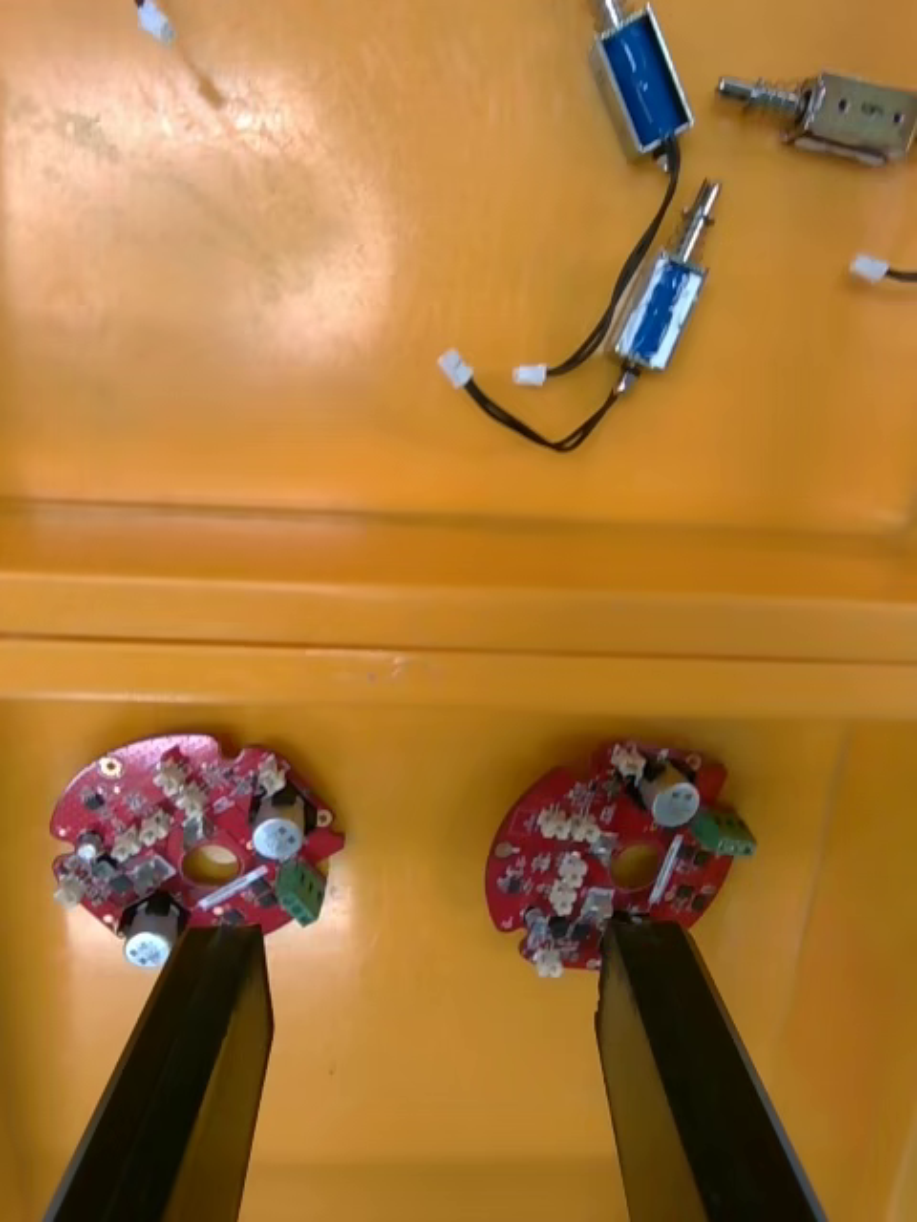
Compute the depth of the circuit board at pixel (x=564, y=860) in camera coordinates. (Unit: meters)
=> 0.252 m
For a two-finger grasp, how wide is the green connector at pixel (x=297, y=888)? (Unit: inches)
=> 0.6 in
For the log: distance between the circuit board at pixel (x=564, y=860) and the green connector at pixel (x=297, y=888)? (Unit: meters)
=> 0.090 m
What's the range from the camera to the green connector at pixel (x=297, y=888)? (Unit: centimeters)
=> 25.0 cm
